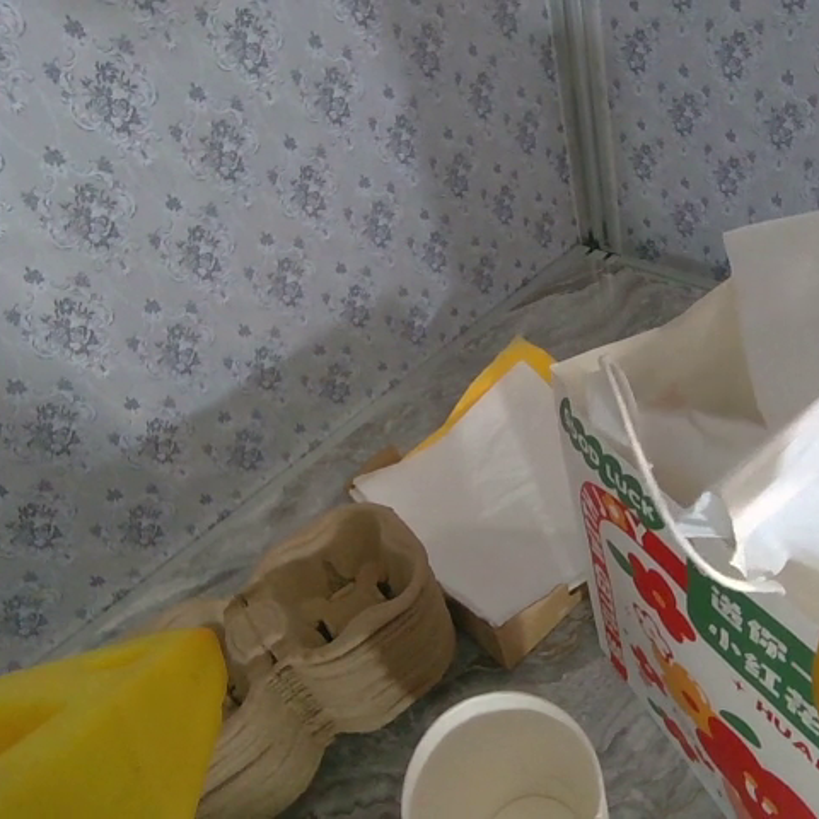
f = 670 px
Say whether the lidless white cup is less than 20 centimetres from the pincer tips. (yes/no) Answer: No
